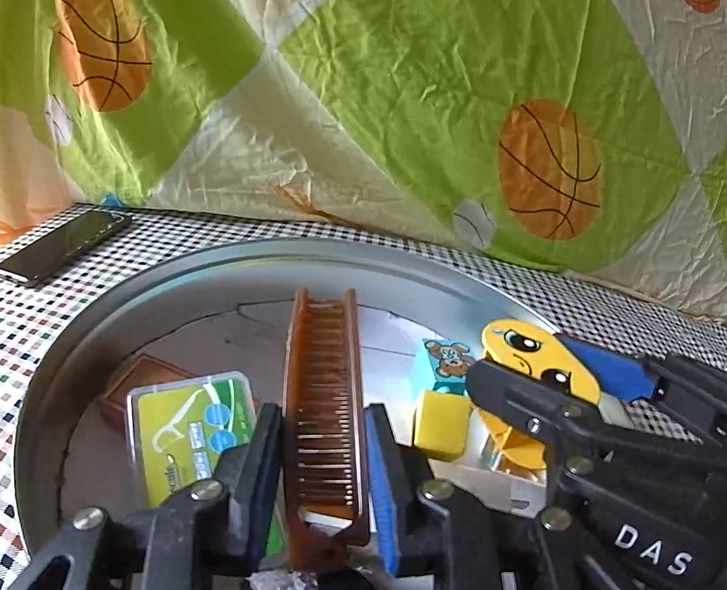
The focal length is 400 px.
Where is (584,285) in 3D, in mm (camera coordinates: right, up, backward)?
(302, 16, -474)

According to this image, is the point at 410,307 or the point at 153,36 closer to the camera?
the point at 410,307

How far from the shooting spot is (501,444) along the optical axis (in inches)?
5.35

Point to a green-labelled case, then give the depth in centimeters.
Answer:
[186, 437], 12.3 centimeters

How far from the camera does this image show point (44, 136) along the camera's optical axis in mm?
340

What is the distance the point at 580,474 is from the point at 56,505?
174mm

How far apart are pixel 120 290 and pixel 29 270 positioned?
19.2 cm

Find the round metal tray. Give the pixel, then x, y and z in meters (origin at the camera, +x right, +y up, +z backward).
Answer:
[90,328], at (-0.125, -0.014, -0.149)

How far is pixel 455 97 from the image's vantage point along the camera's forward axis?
0.348 m

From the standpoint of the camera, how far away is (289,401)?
0.374 feet

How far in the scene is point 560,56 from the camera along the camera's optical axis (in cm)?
31.8

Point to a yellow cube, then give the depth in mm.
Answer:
[440,424], 174 mm

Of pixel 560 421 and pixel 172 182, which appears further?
pixel 172 182

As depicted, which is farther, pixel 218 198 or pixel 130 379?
pixel 218 198

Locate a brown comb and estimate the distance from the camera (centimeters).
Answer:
(324, 392), 12.0 centimeters

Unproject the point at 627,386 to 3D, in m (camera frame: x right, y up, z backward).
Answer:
(0.113, -0.036, -0.136)

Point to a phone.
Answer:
[64, 247]

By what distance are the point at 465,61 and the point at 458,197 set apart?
0.152 m

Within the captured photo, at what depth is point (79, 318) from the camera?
0.140m

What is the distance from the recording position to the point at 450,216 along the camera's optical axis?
1.442 ft

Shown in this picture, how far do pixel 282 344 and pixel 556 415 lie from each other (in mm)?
178

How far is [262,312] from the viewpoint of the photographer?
0.254 m

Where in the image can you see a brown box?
(124, 388)
